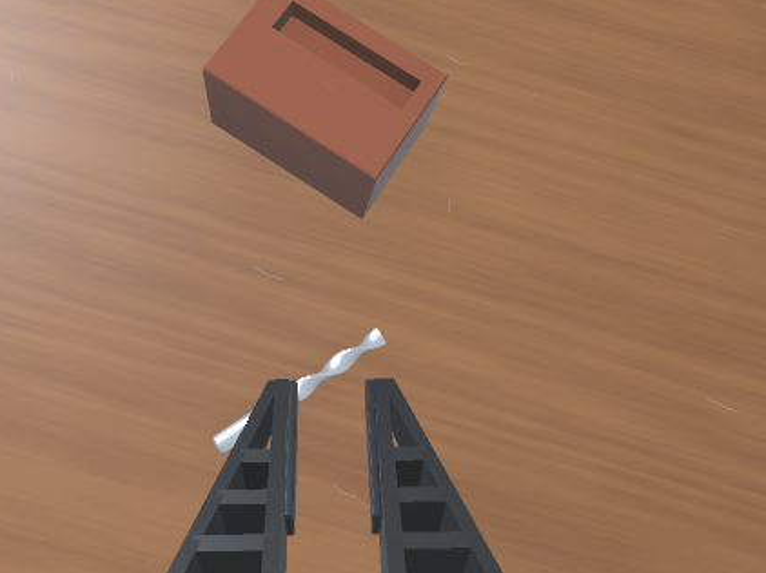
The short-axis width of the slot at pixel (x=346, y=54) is 1.2 centimetres.
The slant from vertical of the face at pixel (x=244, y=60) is 90°.
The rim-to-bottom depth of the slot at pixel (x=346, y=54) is 0.8 centimetres.
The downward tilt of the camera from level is 74°.
